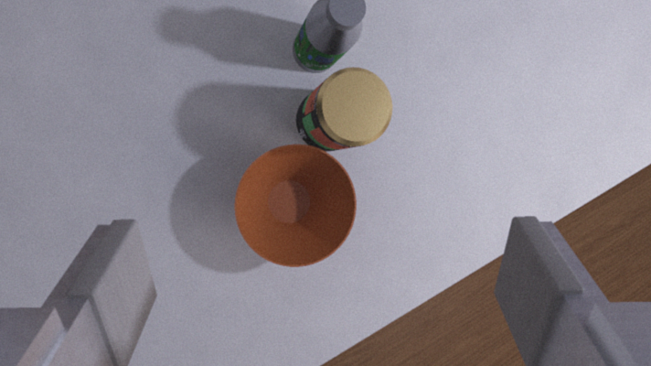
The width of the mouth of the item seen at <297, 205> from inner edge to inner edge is 11 cm.
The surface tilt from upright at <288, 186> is 89 deg.
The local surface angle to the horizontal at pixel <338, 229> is 62 deg.
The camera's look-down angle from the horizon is 78 deg.
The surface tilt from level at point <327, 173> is 60 deg.
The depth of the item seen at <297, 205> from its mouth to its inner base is 6 cm.
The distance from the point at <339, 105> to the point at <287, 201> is 15 cm.
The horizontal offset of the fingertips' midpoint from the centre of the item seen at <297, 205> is 4 cm.
